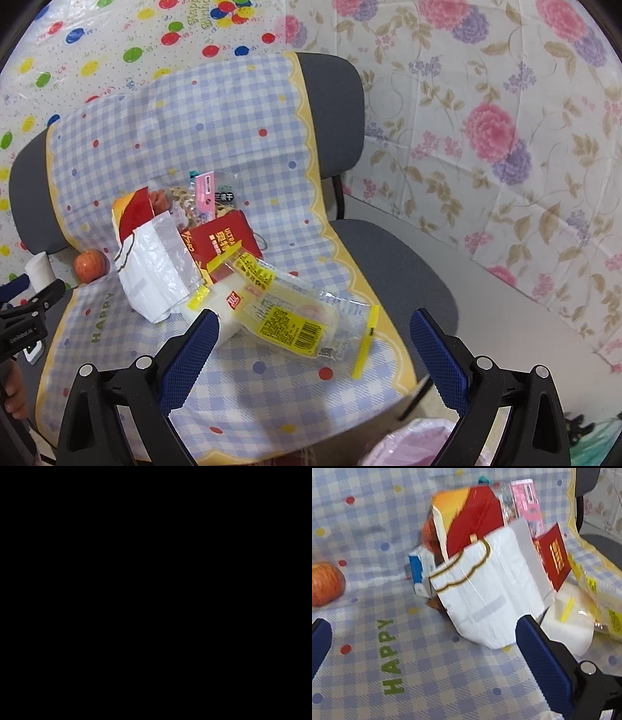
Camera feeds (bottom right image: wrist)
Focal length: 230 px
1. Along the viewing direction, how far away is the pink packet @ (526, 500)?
307 mm, roughly.
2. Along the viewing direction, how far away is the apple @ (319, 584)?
290 mm, roughly.
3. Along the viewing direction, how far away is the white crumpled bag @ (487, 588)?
243 mm, roughly.
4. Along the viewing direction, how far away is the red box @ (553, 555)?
301 mm, roughly.
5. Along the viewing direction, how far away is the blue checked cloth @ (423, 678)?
238 mm, roughly.
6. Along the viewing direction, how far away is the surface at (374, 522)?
307 mm, roughly.
